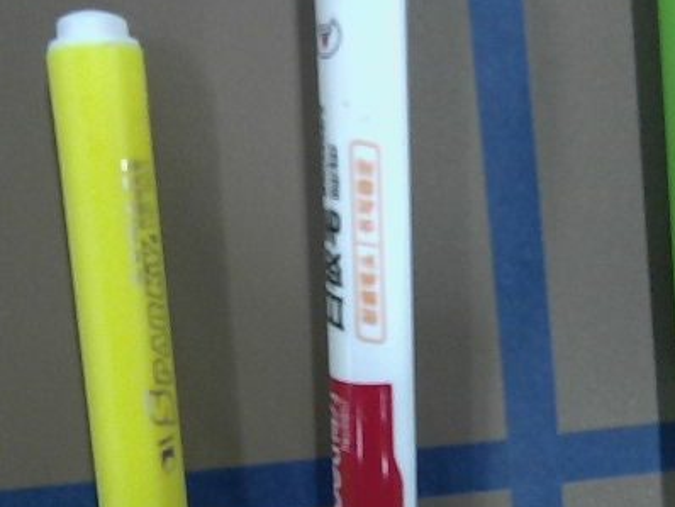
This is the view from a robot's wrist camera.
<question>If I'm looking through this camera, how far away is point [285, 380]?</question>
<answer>0.150 meters, roughly.</answer>
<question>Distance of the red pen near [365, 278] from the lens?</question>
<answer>That's 0.133 meters.</answer>
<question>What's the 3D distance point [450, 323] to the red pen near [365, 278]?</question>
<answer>That's roughly 0.026 meters.</answer>
